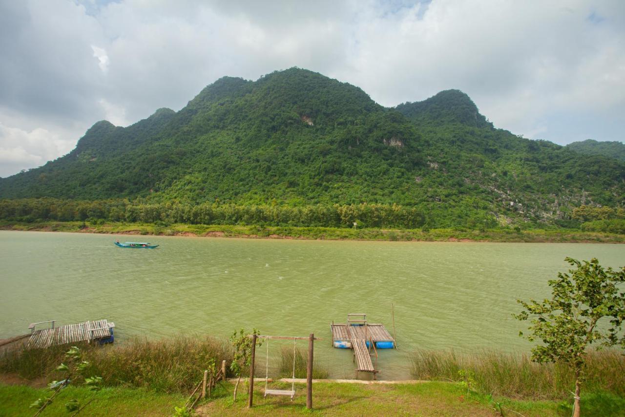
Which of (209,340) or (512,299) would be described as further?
(512,299)

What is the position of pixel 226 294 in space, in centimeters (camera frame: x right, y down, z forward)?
(-571, 566, 1989)

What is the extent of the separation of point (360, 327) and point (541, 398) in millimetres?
6847

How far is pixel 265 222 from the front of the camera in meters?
74.2

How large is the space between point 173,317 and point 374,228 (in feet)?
206

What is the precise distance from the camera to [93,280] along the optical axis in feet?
75.3

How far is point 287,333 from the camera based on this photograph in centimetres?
1349

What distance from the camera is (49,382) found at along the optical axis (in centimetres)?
812

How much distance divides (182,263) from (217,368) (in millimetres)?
24952

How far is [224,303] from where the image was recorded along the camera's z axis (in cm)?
1778

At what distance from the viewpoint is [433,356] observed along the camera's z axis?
396 inches

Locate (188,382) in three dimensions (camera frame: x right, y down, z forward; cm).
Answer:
(-340, 475, 821)

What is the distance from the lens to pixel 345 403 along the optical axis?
736cm

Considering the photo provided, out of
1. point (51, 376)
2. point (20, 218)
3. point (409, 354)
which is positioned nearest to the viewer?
point (51, 376)

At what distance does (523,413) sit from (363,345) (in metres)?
5.12

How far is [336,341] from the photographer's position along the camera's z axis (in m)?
12.1

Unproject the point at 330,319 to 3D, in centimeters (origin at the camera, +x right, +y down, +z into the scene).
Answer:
(94, 572, 1543)

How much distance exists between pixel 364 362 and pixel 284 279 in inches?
604

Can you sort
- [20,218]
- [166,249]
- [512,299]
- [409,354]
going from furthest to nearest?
[20,218], [166,249], [512,299], [409,354]

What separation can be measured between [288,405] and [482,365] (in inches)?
248

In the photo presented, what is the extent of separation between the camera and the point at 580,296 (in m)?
5.86

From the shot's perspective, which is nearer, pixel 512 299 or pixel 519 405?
pixel 519 405
